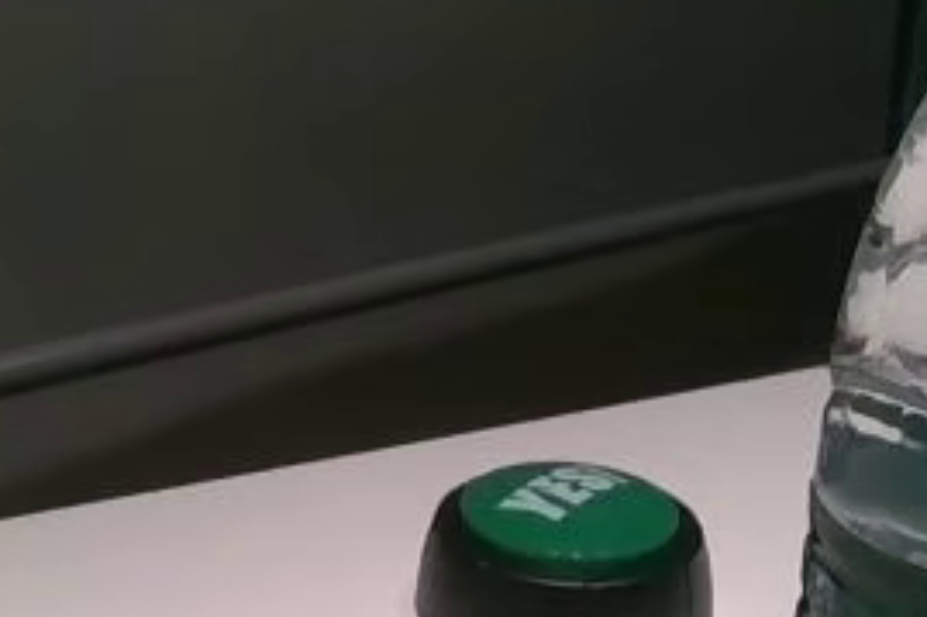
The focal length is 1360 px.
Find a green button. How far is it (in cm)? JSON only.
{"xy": [549, 518], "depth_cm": 38.9}
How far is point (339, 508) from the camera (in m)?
0.480
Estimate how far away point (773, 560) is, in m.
0.436
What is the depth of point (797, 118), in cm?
117.0
